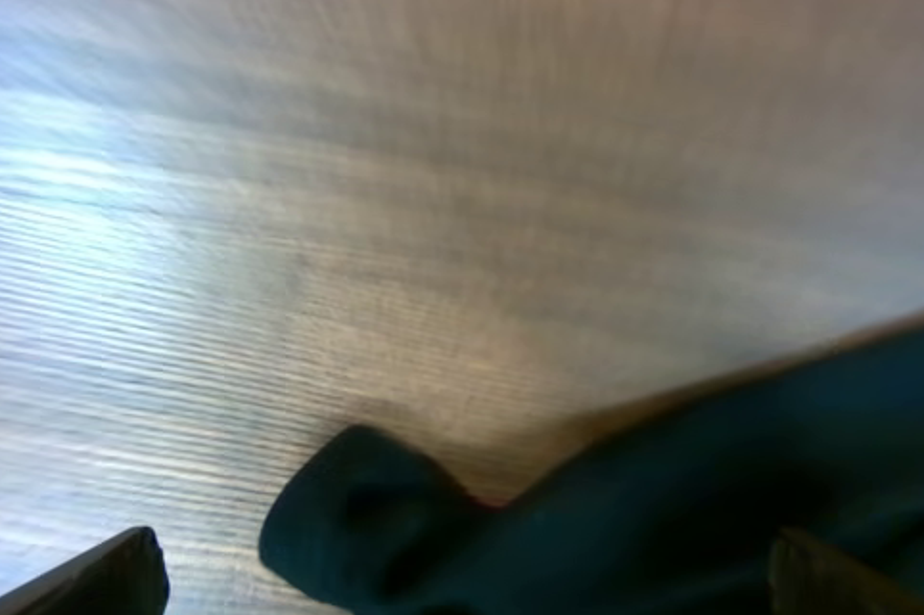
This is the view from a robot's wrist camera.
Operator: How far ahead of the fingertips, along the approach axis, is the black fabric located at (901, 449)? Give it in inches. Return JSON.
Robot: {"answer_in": 4.2}
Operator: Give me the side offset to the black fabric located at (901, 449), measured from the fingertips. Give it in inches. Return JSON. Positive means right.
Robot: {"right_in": 6.0}
